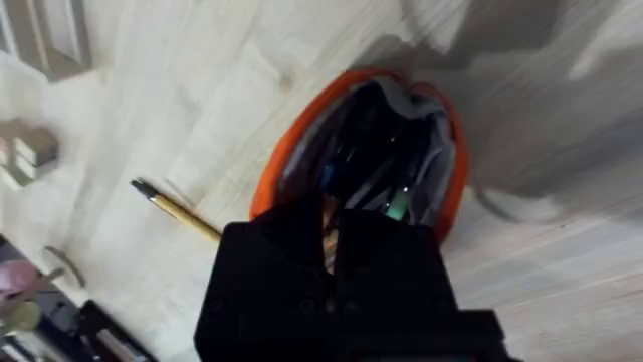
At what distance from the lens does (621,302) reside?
0.23 m

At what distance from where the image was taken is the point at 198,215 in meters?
0.40

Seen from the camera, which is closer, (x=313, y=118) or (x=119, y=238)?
(x=313, y=118)

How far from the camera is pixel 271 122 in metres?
0.29

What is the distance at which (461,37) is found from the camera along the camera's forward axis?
0.655 feet

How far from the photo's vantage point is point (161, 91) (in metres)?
0.33

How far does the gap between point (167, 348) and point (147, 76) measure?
528 mm

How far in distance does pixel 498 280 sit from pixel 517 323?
1.73 inches

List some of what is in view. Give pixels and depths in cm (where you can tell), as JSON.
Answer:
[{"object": "open bag", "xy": [291, 141]}, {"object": "tan stick", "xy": [183, 212], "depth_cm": 40.2}]

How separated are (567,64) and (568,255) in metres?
0.12

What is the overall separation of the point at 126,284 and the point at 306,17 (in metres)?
0.55

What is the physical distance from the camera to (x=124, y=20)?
1.000 feet

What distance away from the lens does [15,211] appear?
2.150 ft

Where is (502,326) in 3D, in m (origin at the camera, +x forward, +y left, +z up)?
(0.289, -0.139, -0.119)

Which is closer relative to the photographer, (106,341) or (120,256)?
(120,256)

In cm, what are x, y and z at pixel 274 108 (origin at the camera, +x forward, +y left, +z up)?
(28.0, 3.9, 5.2)

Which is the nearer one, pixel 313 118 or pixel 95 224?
pixel 313 118

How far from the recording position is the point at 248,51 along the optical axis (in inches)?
10.44
